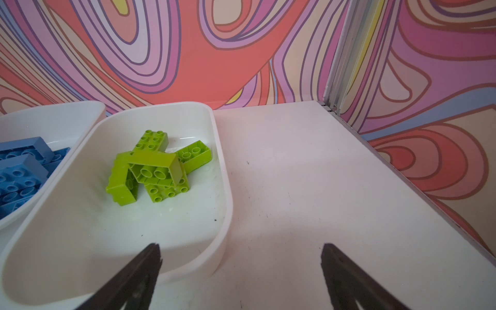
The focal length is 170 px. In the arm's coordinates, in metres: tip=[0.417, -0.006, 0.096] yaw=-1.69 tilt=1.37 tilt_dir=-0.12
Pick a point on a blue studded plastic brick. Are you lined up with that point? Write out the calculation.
Blue studded plastic brick: at (33, 145)
Going straight down, the gripper lands at: (240, 302)
Offset right in the image ≈ -0.268 m
Offset up in the image ≈ 0.147 m
Image right, in the arm's axes = (cos(yaw), sin(yaw)) = (cos(-1.69), sin(-1.69)) = (-0.119, -0.993)
Image up, in the arm's axes = (-sin(yaw), cos(yaw)) = (0.993, -0.119)
Move = offset right × image right + offset up × image up = -0.268 × (-0.119, -0.993) + 0.147 × (0.993, -0.119) = (0.178, 0.249) m
Target = tip + move = (0.417, -0.006) + (0.178, 0.249) = (0.595, 0.243) m
Distance to move = √(0.178² + 0.249²) = 0.306 m
Lined up (within 0.02 m)? 0.306 ≥ 0.02, so no
